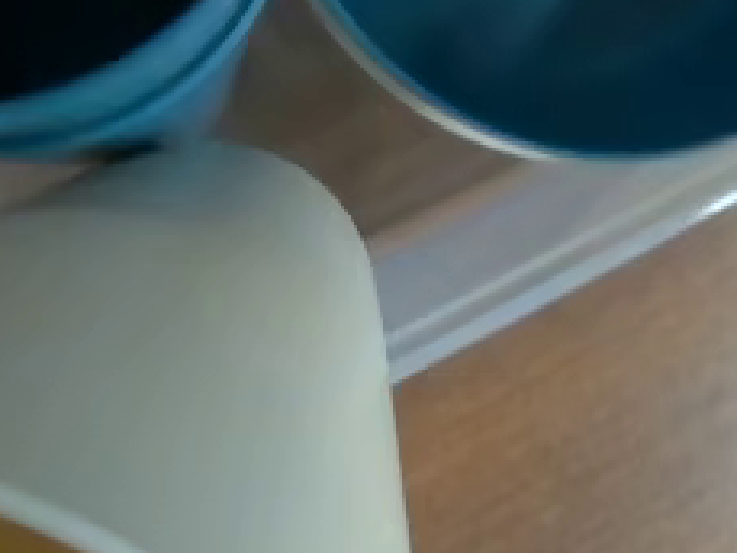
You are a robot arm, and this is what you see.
- From where this photo was taken, how far away is the point at (551, 287)?
- About 24.2 cm from the camera.
- What's the length of the vector from the point at (687, 316) to the point at (487, 72)?
- Around 11.8 cm.
- What's the distance to the point at (680, 377) from the camera position?
- Maybe 35.7 cm.
- Tell me how far into the scene the point at (439, 114) sits, measured from the camera.
- 24.9 cm or so.
- The point at (477, 175) — depth?
- About 33.9 cm.
- At what distance from the camera does the point at (262, 126) appear?
- Its depth is about 32.9 cm.
